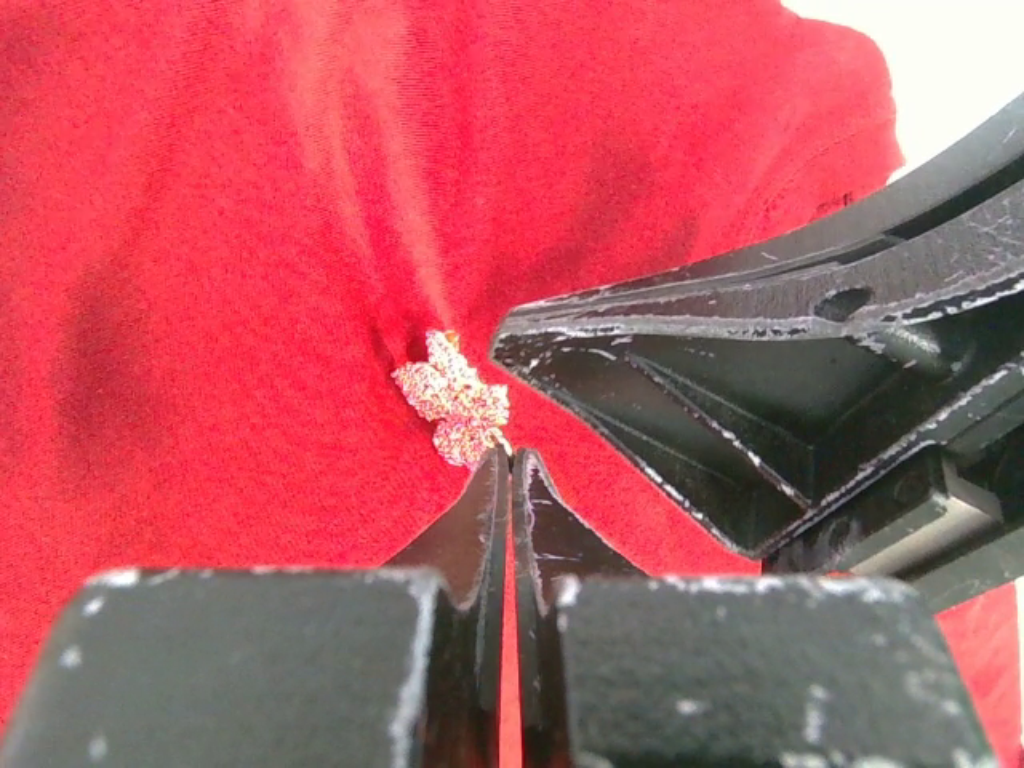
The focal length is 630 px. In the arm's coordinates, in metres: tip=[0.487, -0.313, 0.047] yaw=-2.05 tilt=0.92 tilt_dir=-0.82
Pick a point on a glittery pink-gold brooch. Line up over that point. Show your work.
Glittery pink-gold brooch: pixel (445, 391)
Going straight down, the gripper lands at: (470, 448)
Error right in the picture ≈ -0.009 m
Error up in the picture ≈ 0.017 m
Picture right, in the arm's axes = (cos(yaw), sin(yaw)) = (cos(-2.05), sin(-2.05)) = (-0.461, -0.887)
Picture up, in the arm's axes = (-sin(yaw), cos(yaw)) = (0.887, -0.461)
Move = error right × picture right + error up × picture up = -0.009 × (-0.461, -0.887) + 0.017 × (0.887, -0.461) = (0.019, 0.000) m
Goal = tip + move = (0.487, -0.313) + (0.019, 0.000) = (0.506, -0.313) m
Distance to move = √(0.019² + 0.000²) = 0.019 m
Already lined up (within 0.02 m)? 0.019 < 0.02, so yes
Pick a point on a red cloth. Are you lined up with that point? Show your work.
Red cloth: pixel (258, 191)
Going straight down, the gripper lands at: (470, 448)
Error right in the picture ≈ -0.053 m
Error up in the picture ≈ 0.066 m
Picture right, in the arm's axes = (cos(yaw), sin(yaw)) = (cos(-2.05), sin(-2.05)) = (-0.461, -0.887)
Picture up, in the arm's axes = (-sin(yaw), cos(yaw)) = (0.887, -0.461)
Move = error right × picture right + error up × picture up = -0.053 × (-0.461, -0.887) + 0.066 × (0.887, -0.461) = (0.083, 0.017) m
Goal = tip + move = (0.487, -0.313) + (0.083, 0.017) = (0.570, -0.296) m
Distance to move = √(0.083² + 0.017²) = 0.085 m
Lined up (within 0.02 m)? 0.085 ≥ 0.02, so no
